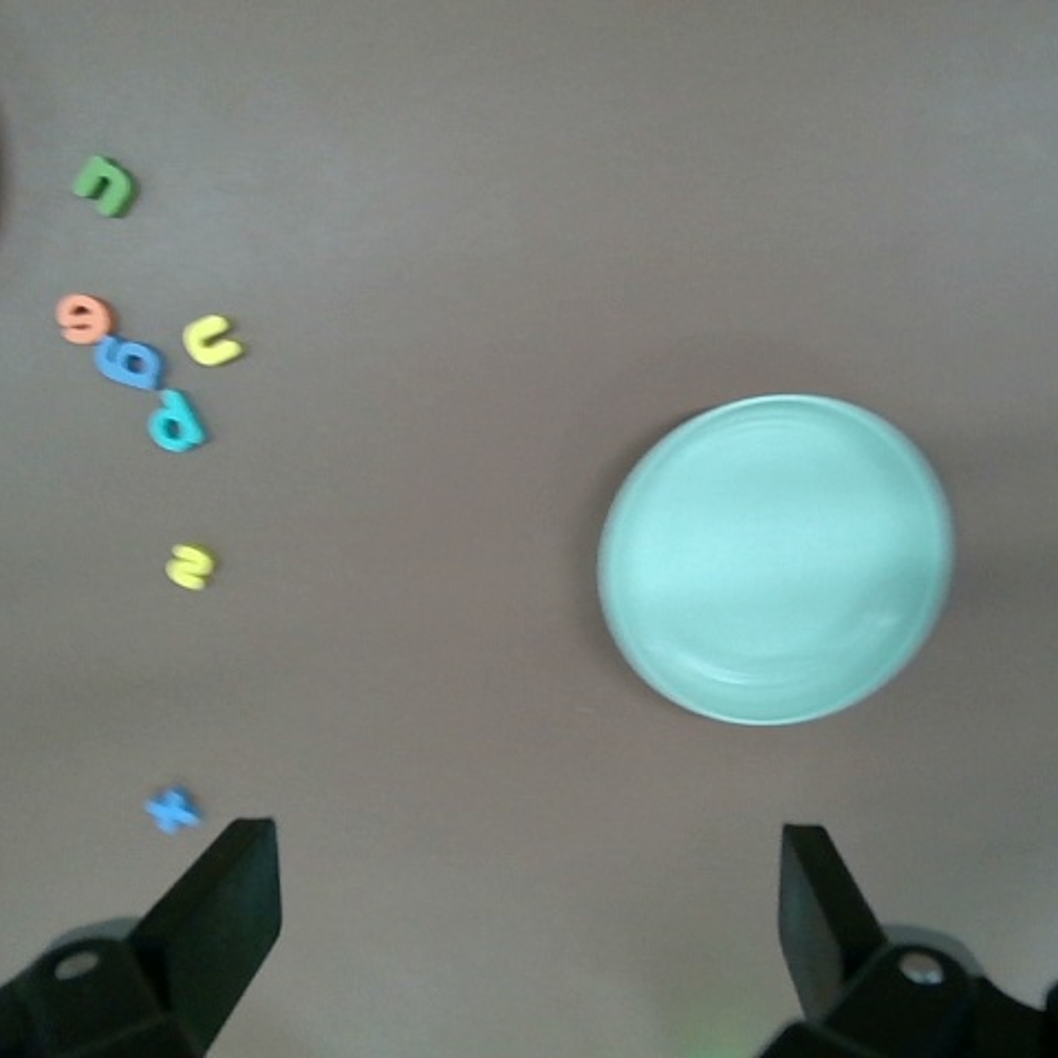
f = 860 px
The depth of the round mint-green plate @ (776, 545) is 50.6 cm.
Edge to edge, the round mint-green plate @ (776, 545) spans 20.3 cm.
